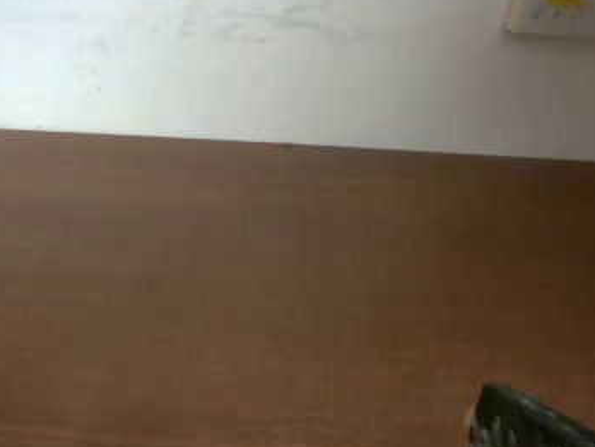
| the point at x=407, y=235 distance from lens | 0.50 m |
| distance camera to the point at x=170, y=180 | 0.52 m |
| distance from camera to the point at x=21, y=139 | 0.55 m |
